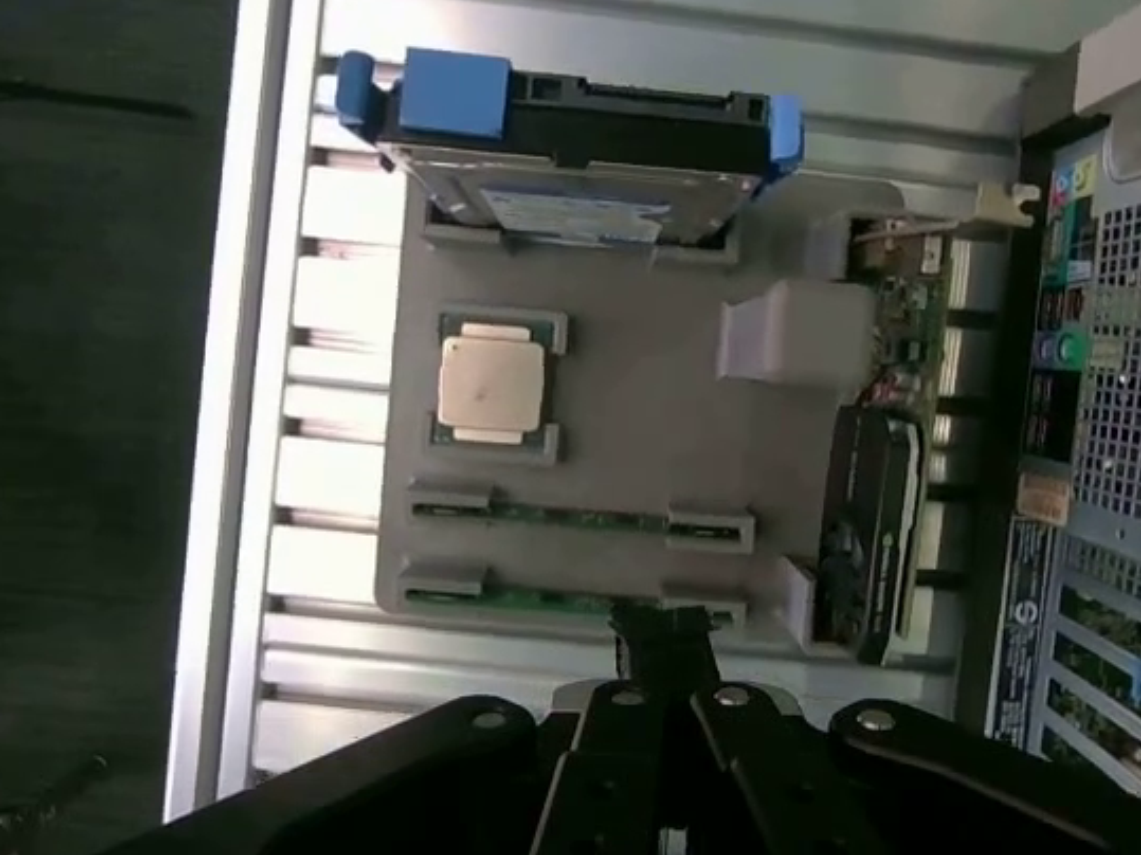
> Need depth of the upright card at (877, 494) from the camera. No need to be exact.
Somewhere near 30 cm.
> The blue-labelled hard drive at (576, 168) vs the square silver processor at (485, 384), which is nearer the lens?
I'd say the blue-labelled hard drive.
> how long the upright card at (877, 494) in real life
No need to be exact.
I make the upright card at (877, 494) about 9 cm.
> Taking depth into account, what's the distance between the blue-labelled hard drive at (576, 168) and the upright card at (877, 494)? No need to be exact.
Roughly 16 cm in a straight line.
